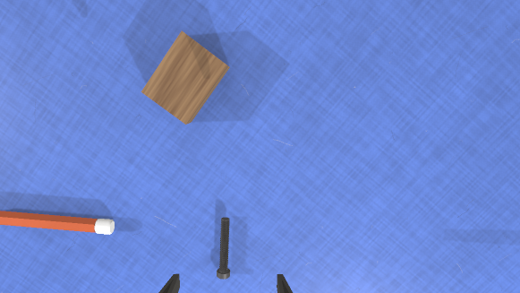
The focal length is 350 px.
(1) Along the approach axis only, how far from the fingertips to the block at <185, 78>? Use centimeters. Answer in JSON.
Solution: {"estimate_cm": 5.6}
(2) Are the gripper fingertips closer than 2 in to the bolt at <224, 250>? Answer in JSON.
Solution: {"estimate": false}
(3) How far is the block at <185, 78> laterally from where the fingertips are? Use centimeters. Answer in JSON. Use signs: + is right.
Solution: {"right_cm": -2.7}
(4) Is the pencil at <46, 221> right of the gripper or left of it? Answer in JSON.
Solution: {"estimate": "left"}
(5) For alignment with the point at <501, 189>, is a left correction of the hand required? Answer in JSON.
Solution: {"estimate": false}
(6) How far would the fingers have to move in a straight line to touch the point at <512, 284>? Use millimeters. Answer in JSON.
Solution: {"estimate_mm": 208}
